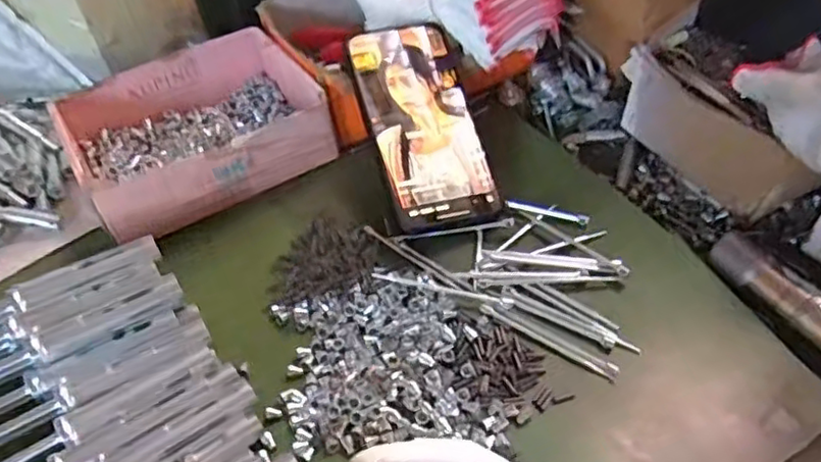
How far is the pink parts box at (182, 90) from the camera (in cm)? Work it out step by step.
Opposite edges: (79, 186), (315, 82)
True size across the line of sight ≈ 19.4 cm
Apparent size = √((315 − 79)² + (186 − 82)²) = 258 px
Focal length ≈ 650 px
Depth = focal length × true size ÷ apparent size = 650 × 19.4 ÷ 258 = 48.9 cm
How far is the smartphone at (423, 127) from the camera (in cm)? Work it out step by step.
Opposite edges: (392, 29), (453, 225)
True size across the line of sight ≈ 14.2 cm
Apparent size = √((453 − 392)² + (225 − 29)²) = 205 px
Depth = focal length × true size ÷ apparent size = 650 × 14.2 ÷ 205 = 45.0 cm
